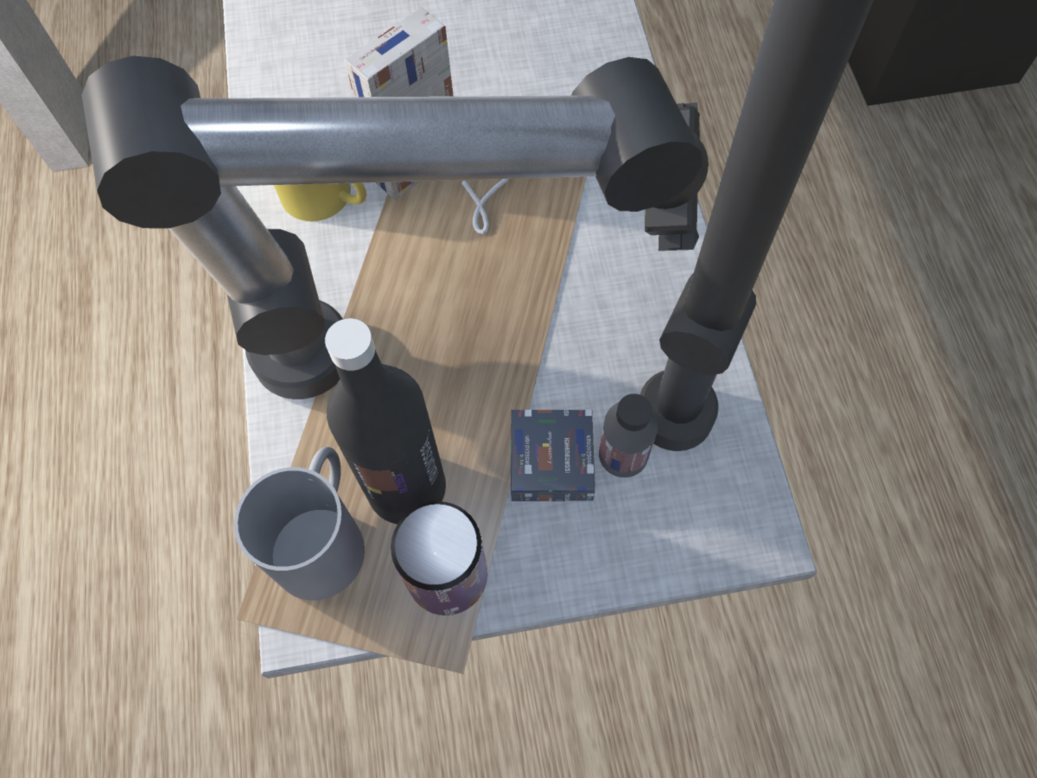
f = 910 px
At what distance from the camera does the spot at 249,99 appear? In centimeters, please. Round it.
Looks like 62 cm.
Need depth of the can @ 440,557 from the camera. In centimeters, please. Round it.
73 cm from the camera.
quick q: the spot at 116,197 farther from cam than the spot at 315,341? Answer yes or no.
no
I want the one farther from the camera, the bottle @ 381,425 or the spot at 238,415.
The spot at 238,415 is the more distant one.
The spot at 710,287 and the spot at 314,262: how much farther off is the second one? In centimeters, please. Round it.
34 cm, approximately.
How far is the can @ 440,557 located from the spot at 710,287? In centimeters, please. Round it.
They're about 30 cm apart.
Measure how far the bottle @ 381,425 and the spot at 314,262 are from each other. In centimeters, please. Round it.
Estimated: 37 cm.
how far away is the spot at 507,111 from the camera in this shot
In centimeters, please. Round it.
The spot at 507,111 sits about 65 cm away.
